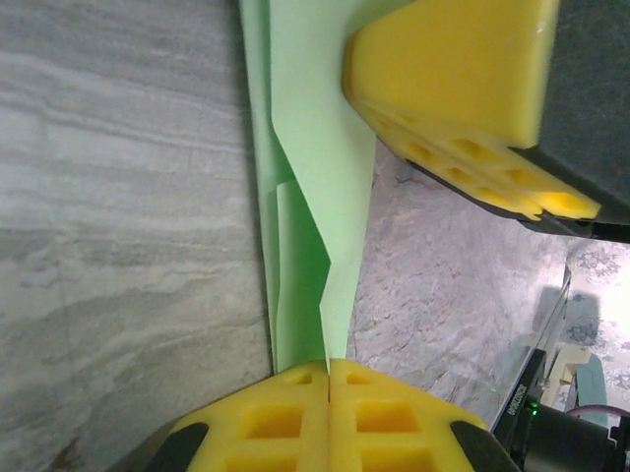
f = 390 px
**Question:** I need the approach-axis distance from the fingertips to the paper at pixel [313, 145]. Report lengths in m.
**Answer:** 0.013 m.

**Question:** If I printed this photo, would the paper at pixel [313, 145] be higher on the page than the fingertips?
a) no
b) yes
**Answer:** b

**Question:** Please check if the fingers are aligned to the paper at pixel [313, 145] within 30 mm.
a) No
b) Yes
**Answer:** a

